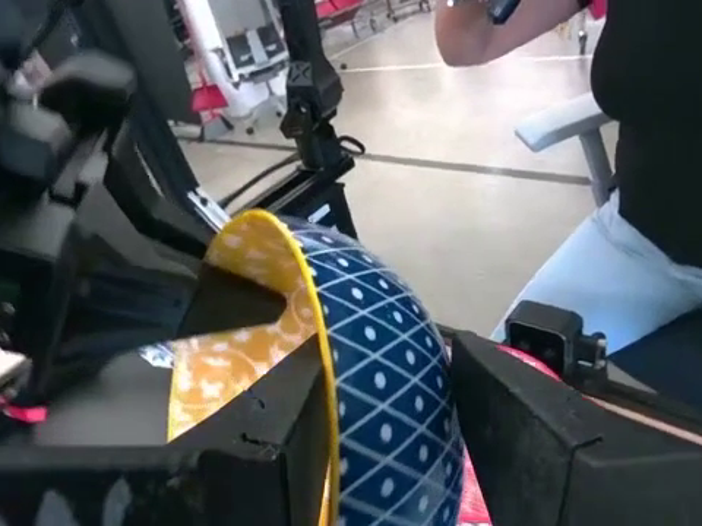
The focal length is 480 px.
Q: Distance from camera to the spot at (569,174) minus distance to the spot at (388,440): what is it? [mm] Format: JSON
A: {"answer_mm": 2034}
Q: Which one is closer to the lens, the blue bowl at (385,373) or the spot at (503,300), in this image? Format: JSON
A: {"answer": "blue bowl at (385,373)"}
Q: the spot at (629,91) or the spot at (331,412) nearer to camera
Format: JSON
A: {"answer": "spot at (331,412)"}
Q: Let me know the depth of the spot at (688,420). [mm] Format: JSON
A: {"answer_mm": 297}
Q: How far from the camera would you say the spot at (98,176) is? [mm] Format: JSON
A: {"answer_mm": 149}
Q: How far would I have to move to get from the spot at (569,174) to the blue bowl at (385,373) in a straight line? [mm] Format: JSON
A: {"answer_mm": 2291}
